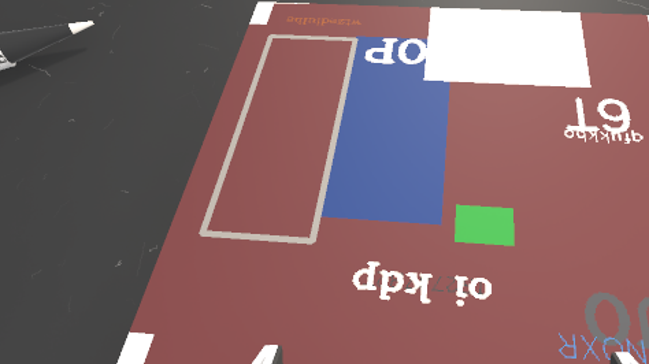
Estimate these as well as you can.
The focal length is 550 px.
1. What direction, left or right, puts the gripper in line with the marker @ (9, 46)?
Left
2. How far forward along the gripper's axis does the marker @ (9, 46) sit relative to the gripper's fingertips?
About 4.7 inches
